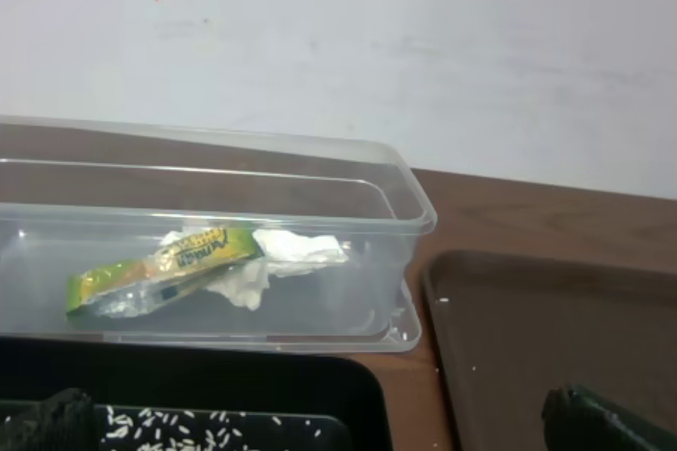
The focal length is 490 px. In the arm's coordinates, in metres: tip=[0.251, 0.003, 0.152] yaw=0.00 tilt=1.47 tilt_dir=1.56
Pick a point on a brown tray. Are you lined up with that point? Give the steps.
Brown tray: at (655, 337)
Going straight down, the gripper lands: below the picture
Error right in the picture: about 0.292 m
Error up in the picture: about 0.223 m
Picture right, in the arm's axes = (cos(yaw), sin(yaw)) = (cos(0.00), sin(0.00)) = (1.000, 0.000)
Picture up, in the arm's axes = (-sin(yaw), cos(yaw)) = (0.000, 1.000)
Move = error right * picture right + error up * picture up = 0.292 * (1.000, 0.000) + 0.223 * (0.000, 1.000) = (0.292, 0.223) m
Goal = tip + move = (0.251, 0.003) + (0.292, 0.223) = (0.543, 0.226) m
Length of the move = sqrt(0.292^2 + 0.223^2) = 0.367 m
Lined up (within 0.02 m)? 0.367 >= 0.02, so no
